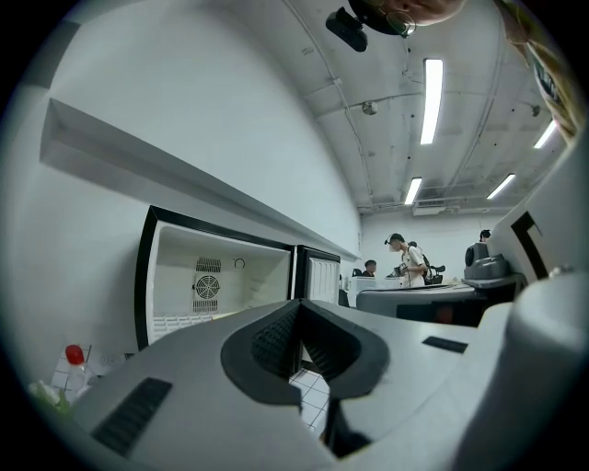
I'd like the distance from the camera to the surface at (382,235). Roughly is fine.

384 centimetres.

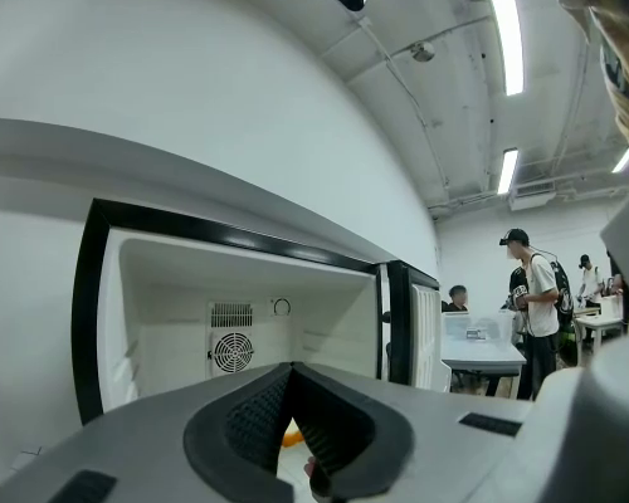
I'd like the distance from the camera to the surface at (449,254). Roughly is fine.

360 centimetres.

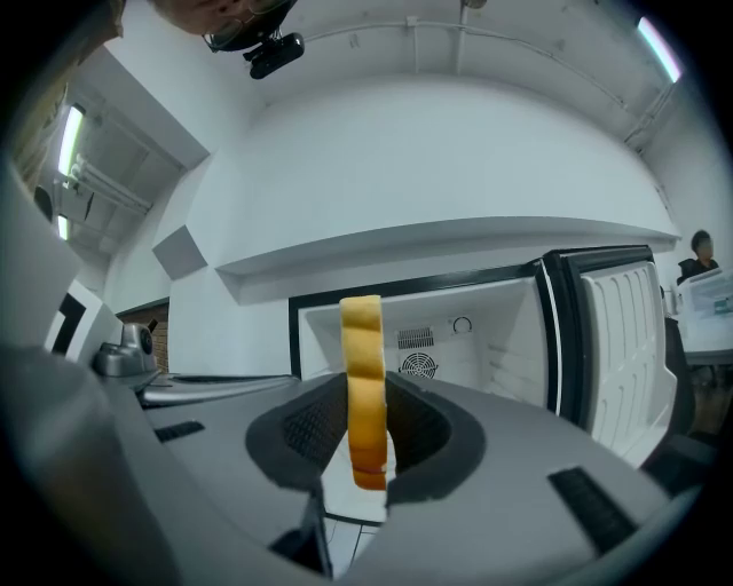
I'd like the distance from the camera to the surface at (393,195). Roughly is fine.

53 centimetres.

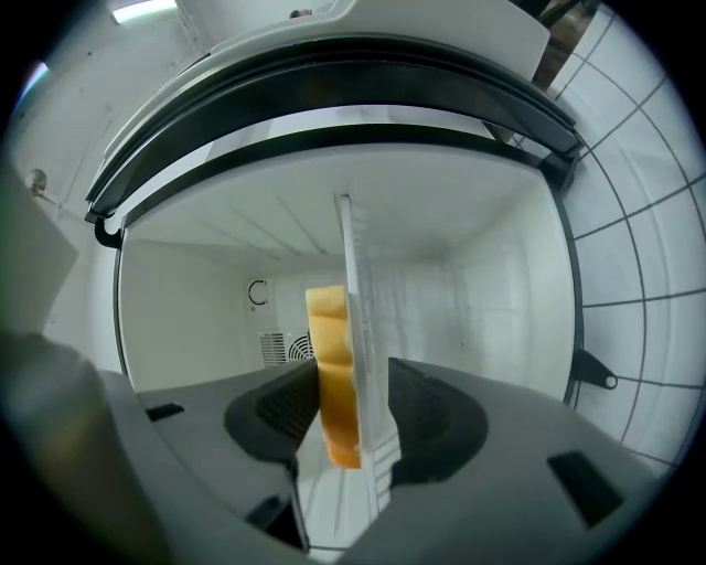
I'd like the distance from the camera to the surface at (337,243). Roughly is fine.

21 centimetres.

